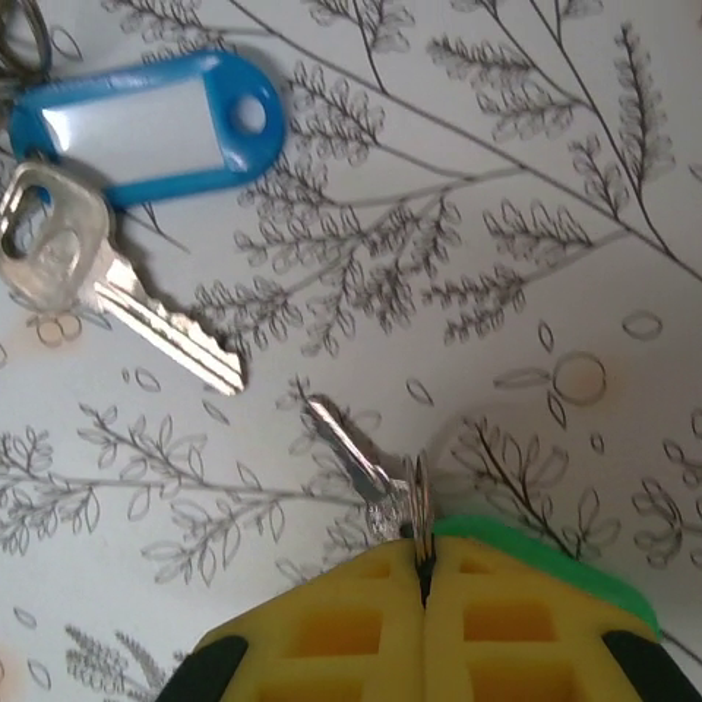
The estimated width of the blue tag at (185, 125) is 2.2 cm.
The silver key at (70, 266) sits 10.3 cm from the camera.
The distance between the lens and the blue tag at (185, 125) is 9.9 cm.
